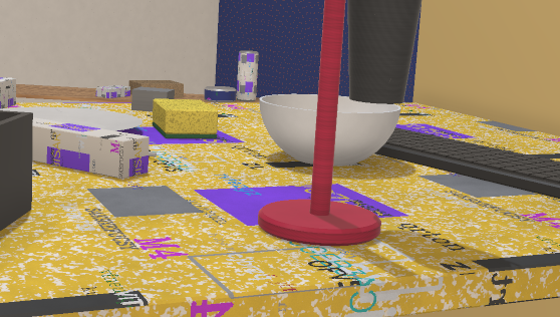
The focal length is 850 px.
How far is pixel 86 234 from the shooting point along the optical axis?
0.672 m

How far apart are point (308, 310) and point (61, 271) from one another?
172mm

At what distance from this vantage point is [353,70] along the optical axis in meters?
0.732

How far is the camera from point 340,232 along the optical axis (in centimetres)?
68.3

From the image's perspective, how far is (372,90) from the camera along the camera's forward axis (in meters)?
0.724

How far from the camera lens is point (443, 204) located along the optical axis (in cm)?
85.6

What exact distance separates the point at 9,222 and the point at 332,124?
0.276 metres

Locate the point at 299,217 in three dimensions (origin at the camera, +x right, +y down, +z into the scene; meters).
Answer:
(0.016, 0.049, 0.713)

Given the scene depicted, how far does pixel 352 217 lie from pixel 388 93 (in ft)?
0.357

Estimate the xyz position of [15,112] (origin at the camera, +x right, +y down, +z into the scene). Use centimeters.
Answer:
(-22.4, -3.9, 71.2)

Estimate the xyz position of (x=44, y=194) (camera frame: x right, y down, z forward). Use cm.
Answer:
(-22.1, 3.4, 79.1)

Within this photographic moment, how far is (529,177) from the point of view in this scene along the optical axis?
95.1cm

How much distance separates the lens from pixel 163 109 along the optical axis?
1.145 meters

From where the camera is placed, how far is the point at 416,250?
0.690m

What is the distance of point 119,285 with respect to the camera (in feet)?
1.842
